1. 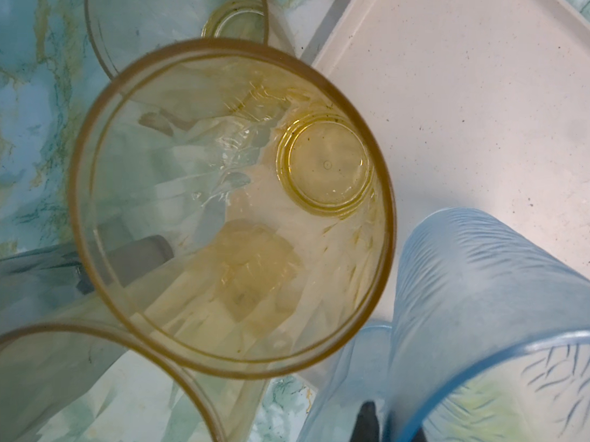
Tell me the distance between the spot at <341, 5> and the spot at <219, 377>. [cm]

19.2

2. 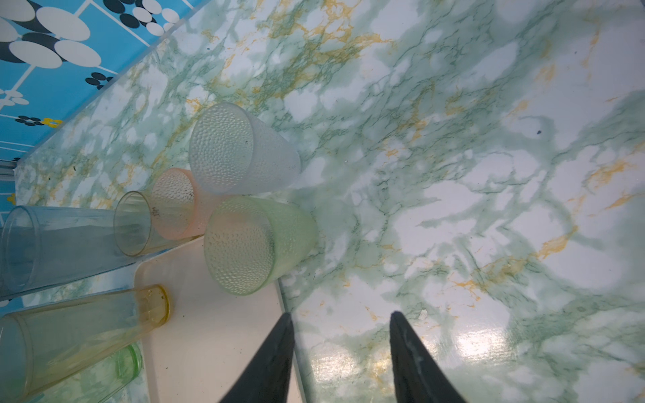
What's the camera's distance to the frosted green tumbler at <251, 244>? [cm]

18.3

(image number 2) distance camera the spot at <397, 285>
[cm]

23.6

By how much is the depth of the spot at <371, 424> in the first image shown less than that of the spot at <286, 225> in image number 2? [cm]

11.5

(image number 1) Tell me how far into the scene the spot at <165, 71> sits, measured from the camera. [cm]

9.7

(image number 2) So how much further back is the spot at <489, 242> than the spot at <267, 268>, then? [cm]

3.4

